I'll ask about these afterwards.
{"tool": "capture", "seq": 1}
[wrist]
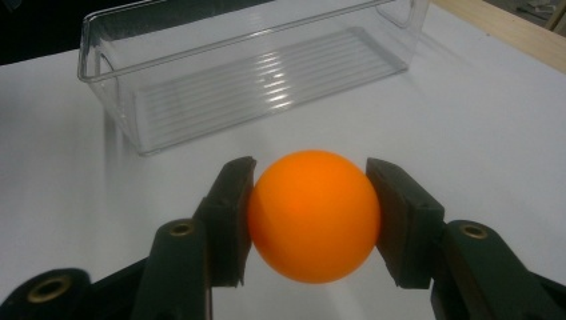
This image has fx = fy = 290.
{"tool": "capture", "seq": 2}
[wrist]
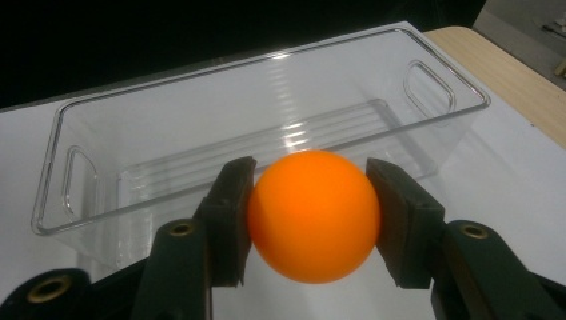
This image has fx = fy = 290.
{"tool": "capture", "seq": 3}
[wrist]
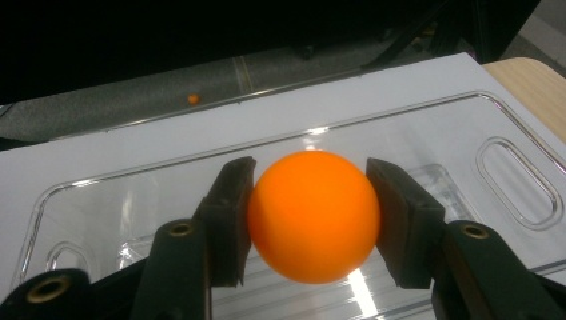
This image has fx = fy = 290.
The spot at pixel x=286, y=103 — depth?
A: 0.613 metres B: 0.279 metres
B
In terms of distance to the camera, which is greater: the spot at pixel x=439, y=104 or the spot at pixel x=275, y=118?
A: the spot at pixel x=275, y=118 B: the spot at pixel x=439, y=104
A
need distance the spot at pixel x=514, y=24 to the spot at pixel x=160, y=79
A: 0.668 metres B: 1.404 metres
B
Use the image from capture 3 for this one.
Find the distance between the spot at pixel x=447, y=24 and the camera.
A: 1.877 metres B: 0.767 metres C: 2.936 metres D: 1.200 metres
D
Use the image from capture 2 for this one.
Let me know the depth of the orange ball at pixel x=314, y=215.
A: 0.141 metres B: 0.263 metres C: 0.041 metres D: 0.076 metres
D
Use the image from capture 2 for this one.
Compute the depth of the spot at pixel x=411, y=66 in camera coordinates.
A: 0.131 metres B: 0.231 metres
B
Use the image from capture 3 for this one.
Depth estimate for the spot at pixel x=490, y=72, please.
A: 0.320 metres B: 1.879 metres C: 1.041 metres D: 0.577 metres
A
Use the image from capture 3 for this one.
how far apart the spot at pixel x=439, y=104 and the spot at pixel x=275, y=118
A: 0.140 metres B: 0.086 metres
A
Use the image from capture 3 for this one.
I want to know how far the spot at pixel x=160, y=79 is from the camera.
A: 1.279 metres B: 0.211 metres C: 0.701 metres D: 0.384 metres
A
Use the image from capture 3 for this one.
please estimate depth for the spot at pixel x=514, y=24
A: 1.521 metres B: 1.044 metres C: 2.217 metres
B
